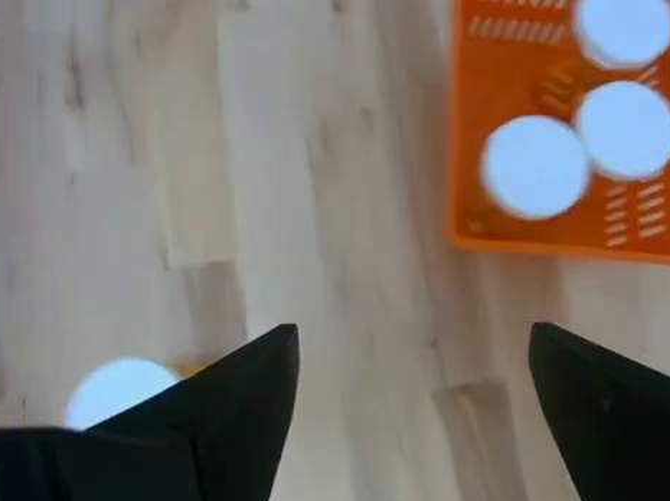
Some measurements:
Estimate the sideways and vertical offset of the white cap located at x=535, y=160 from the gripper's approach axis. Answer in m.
Shift 0.057 m right and 0.029 m up.

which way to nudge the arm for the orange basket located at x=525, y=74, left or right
right

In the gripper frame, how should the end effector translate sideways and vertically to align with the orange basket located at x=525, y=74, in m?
Go 0.079 m right and 0.067 m up.

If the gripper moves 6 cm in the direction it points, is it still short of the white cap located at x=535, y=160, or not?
Yes

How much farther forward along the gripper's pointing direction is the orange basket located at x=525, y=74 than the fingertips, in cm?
20.6 cm along the approach axis.

